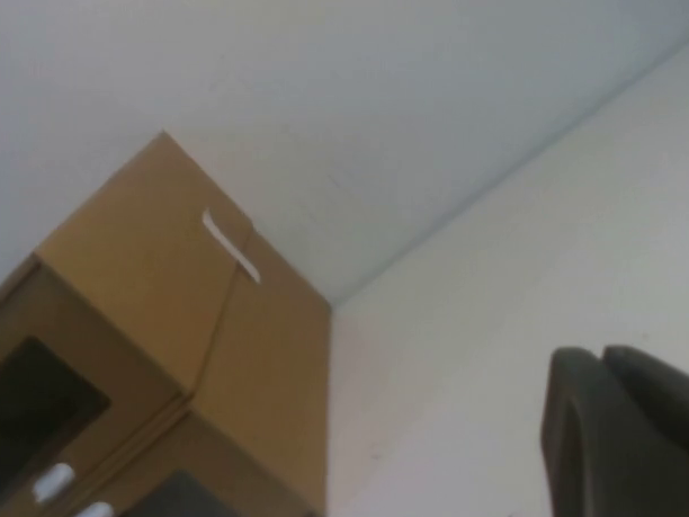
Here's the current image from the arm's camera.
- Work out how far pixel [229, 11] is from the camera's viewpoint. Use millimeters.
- Its depth is about 701 mm.
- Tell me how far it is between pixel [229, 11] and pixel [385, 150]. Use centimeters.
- Roughly 22.0 cm in a straight line.
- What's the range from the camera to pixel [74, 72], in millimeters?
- The camera is 726 mm from pixel [74, 72].
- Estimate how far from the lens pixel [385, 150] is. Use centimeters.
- The camera is 76.6 cm from pixel [385, 150].
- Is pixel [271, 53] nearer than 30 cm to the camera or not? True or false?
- false
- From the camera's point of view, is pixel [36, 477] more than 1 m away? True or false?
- false
